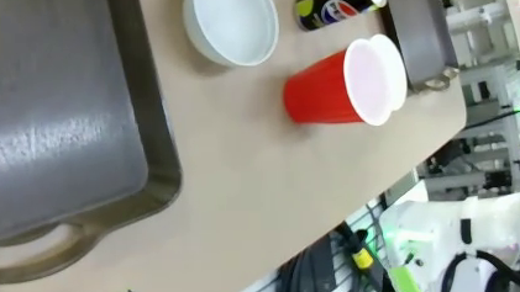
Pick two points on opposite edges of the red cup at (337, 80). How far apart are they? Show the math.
True span ≈ 8.1 cm
Edge pixels: (337, 53), (337, 122)
Apparent span = 122 - 53 = 69 px
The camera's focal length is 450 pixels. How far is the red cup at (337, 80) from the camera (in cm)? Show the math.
Distance from the camera = focal length · true span / apparent span = 450 · 8.1 / 69 = 52.8 cm
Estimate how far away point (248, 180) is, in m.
0.530
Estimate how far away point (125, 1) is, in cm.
40.3
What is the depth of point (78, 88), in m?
0.381
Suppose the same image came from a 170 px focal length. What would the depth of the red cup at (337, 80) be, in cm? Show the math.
Distance from the camera = focal length · true span / apparent span = 170 · 8.1 / 69 = 20.0 cm
